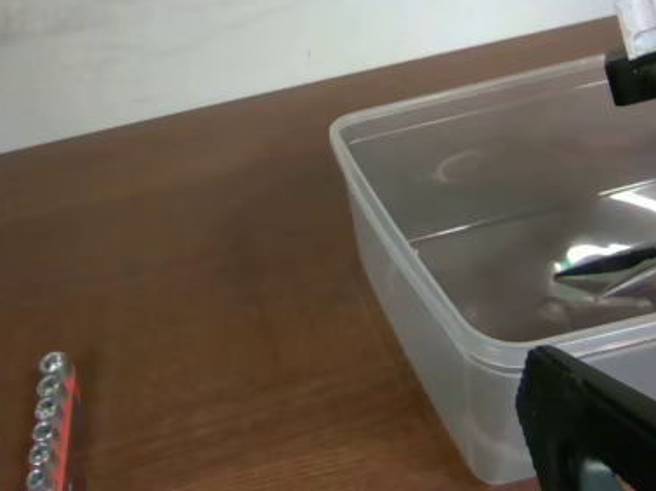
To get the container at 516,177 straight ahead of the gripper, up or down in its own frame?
Go down.
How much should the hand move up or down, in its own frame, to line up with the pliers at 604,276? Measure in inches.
It's 4.6 in down in the gripper's frame.
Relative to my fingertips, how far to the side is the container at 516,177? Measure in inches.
Something like 6.5 in right.
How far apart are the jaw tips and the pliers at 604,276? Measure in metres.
It's 0.300 m.
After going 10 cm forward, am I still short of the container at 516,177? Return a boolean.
true
